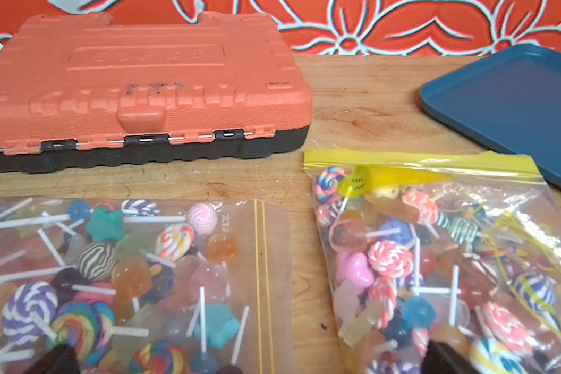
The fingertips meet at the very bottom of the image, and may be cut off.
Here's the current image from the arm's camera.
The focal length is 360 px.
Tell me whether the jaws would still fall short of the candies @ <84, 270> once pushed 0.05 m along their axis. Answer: yep
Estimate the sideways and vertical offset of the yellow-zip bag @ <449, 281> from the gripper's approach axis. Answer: right by 0.107 m; down by 0.051 m
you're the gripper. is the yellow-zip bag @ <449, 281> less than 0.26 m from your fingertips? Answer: yep
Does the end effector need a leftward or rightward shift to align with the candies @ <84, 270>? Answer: left
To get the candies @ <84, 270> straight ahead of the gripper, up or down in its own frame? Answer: down
